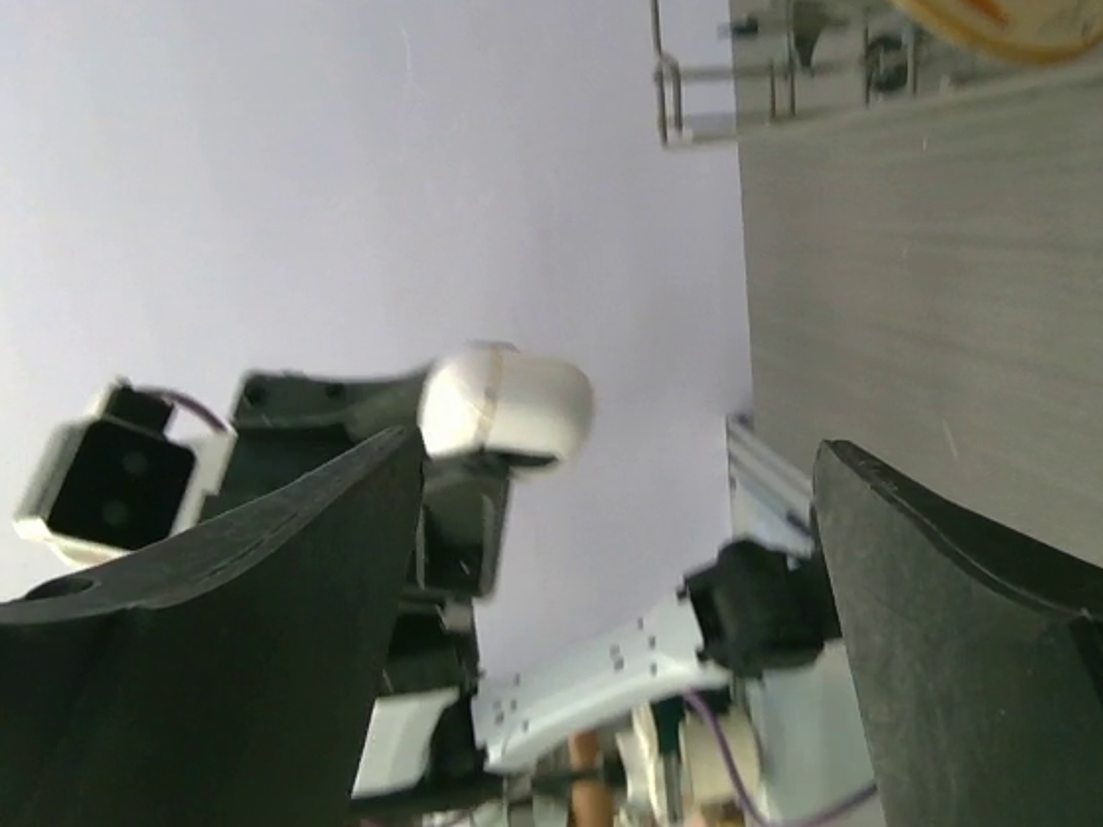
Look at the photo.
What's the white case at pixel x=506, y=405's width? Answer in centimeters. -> 2.9 cm
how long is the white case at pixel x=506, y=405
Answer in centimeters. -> 4.7 cm
